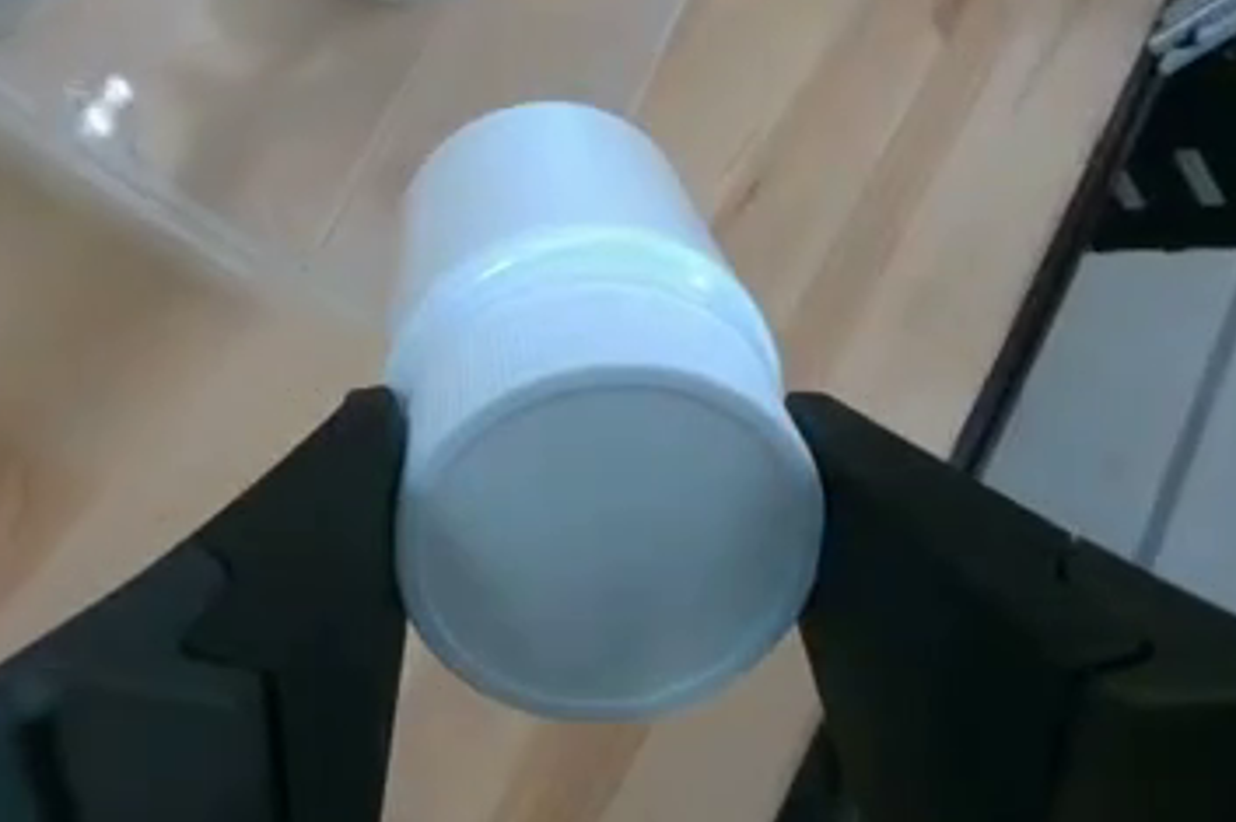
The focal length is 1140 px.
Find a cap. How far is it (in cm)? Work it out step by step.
Pixel: (610, 512)
Edge pixels: (604, 280), (613, 717)
Span in pixels = sqrt((613 - 604)^2 + (717 - 280)^2) = 437 px
Physical span: about 3.7 cm
Depth = focal length * physical span / span in pixels = 1140 * 3.7 / 437 = 9.7 cm
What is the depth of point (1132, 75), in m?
0.484
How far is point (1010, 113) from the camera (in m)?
0.432
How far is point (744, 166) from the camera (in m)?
0.349
